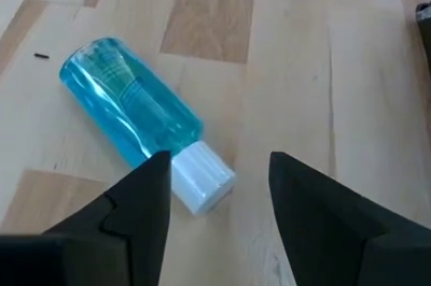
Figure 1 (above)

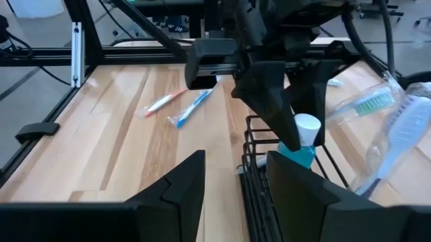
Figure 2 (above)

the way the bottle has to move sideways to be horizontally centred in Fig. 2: left.
